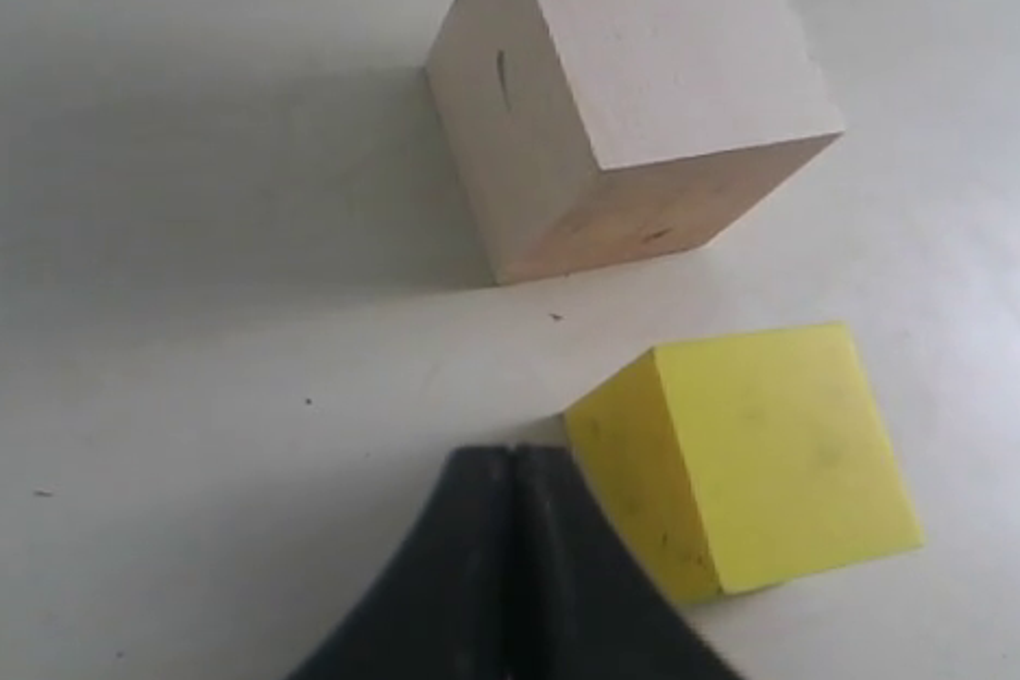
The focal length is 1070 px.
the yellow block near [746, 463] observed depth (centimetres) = 25.9
